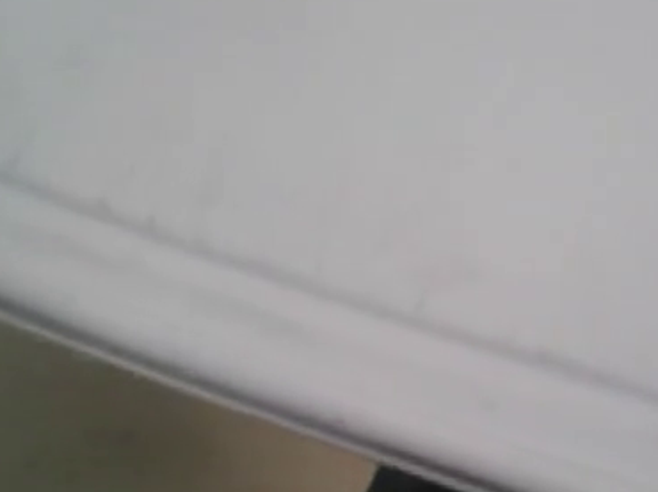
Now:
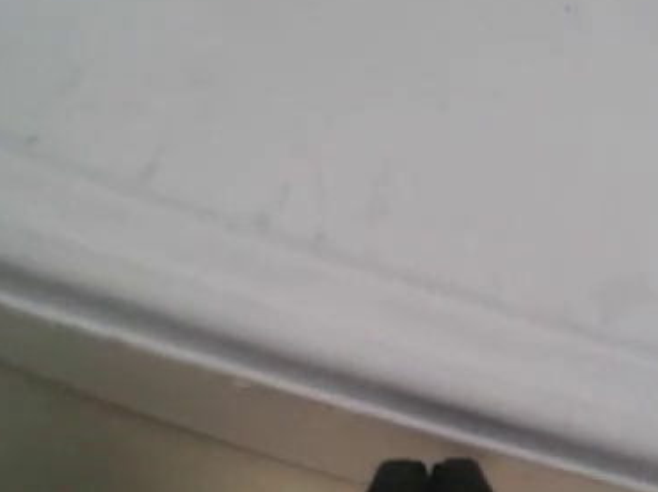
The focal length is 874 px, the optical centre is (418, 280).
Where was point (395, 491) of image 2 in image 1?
on the gripper
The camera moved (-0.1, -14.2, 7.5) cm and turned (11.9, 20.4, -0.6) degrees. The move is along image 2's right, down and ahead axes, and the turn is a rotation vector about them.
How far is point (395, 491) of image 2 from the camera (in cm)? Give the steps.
In image 1: it moves with the camera, so can't triangulate
Depth ≈ 10.5 cm
